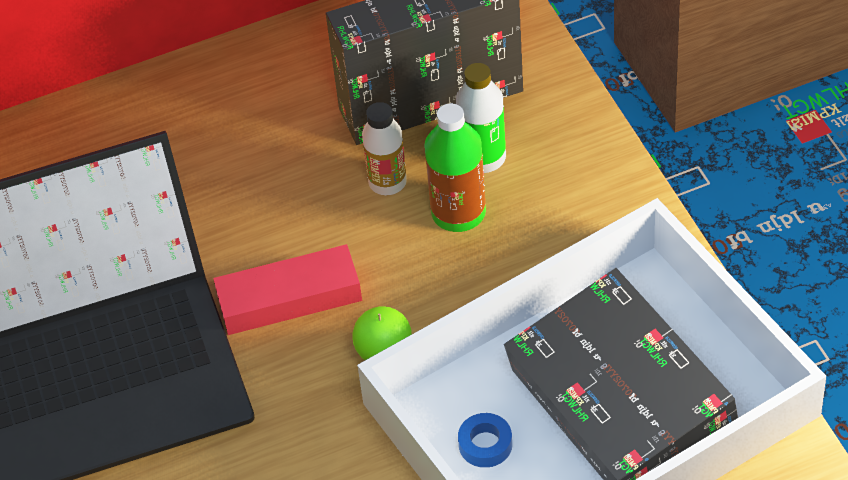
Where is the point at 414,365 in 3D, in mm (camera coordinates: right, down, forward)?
(-10, 138, 2432)

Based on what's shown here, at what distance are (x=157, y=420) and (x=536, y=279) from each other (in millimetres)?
447

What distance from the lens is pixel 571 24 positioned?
155.50 inches

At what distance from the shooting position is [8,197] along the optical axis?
7.987 feet

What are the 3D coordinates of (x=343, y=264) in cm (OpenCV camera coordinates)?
(-9.2, 2.8, 252.8)

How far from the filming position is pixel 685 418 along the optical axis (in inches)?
91.21

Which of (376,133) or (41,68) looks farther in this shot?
(41,68)

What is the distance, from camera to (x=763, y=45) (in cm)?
369.4

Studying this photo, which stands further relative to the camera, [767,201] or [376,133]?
[767,201]

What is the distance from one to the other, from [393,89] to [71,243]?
1.408 feet

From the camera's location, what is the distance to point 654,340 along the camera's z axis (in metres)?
2.375

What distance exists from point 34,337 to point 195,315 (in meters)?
0.184

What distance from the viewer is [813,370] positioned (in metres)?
2.346

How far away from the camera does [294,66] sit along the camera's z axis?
277.1cm

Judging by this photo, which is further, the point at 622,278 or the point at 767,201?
the point at 767,201

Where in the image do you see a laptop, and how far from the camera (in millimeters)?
(106, 318), 2527 millimeters

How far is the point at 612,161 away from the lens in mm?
2641

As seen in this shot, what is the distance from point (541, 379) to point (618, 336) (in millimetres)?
96
